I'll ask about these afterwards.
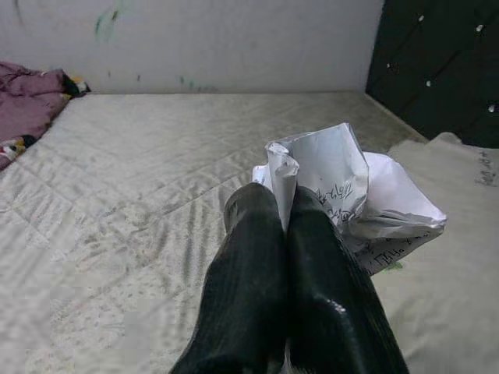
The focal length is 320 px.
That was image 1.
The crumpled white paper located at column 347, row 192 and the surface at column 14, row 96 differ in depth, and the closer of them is the crumpled white paper located at column 347, row 192.
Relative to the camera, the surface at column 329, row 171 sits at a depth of 0.107 m.
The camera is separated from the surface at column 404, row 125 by 1.123 m.
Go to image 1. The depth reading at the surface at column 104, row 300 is 0.518 m.
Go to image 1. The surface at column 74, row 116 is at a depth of 1.125 m.
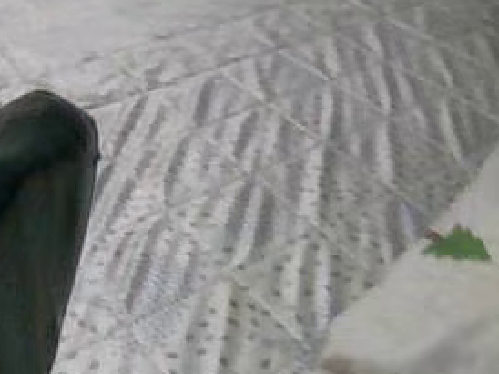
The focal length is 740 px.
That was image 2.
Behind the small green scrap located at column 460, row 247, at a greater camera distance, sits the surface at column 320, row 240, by 0.159 m.
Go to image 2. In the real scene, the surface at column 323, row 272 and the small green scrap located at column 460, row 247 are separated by 0.155 m, point to point.
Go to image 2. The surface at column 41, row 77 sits 0.837 m from the camera.
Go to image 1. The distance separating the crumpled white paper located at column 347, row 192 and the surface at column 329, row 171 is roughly 0.009 m.
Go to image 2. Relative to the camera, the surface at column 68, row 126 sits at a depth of 0.091 m.
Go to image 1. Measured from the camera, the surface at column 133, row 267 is 0.574 m away.
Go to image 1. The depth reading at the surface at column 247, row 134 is 1.038 m.
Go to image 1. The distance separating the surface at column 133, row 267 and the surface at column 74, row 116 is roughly 0.792 m.
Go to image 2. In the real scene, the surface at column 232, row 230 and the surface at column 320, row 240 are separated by 0.076 m, point to point.
